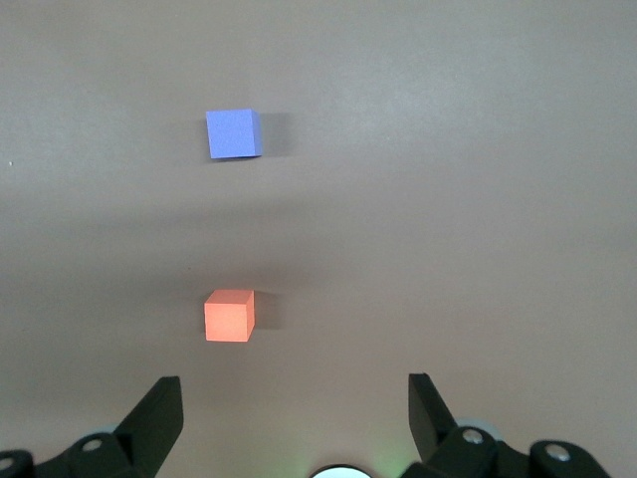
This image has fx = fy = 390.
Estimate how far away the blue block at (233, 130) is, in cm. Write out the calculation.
True size ~ 6.1 cm
Edge pixels: (232, 109), (235, 157)
Size in pixels = sqrt((235 - 232)**2 + (157 - 109)**2) = 48 px
Distance from the camera = focal length * true size / size in pixels = 390 * 6.1 / 48 = 49.6 cm
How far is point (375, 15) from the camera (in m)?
0.516
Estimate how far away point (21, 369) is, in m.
0.662
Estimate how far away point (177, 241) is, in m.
0.600
